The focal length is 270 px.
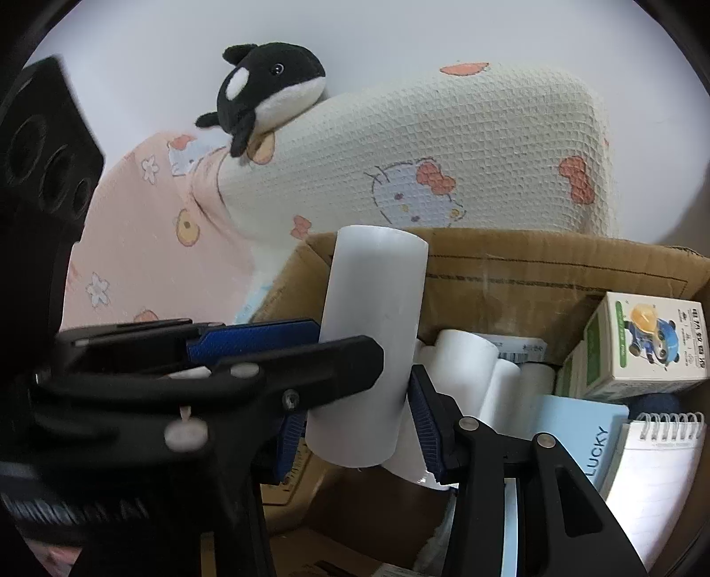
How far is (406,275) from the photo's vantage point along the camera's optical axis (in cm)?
10.6

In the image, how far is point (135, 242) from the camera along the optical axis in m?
0.40

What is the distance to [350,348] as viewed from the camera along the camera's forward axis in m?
0.09

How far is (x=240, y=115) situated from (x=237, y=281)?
38.8 cm

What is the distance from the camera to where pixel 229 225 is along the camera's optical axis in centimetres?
47.2

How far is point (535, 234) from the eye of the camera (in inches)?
4.67

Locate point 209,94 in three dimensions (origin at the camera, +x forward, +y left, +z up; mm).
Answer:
(353, 278, 382)

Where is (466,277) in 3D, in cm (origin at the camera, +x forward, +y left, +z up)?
(15.7, -6.6, 1.2)

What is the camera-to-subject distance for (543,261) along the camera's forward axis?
0.12m

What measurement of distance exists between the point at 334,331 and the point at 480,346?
0.12m

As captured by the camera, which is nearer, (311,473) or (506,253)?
(506,253)

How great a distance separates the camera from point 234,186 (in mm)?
399

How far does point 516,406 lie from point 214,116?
533 millimetres

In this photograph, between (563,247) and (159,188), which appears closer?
(563,247)

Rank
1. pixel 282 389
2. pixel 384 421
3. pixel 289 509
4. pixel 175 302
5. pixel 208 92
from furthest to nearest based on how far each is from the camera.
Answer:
pixel 175 302 > pixel 208 92 > pixel 289 509 > pixel 384 421 > pixel 282 389

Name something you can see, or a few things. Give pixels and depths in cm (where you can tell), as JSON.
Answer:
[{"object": "spiral notepad", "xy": [657, 480]}, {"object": "light blue notebook", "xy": [590, 440]}, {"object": "cream cushion", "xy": [444, 142]}, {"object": "black-and-white orca plush", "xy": [271, 93], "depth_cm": 25.5}, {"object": "green-and-white carton", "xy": [644, 346]}]

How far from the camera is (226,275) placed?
567 mm

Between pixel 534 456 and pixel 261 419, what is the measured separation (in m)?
0.08
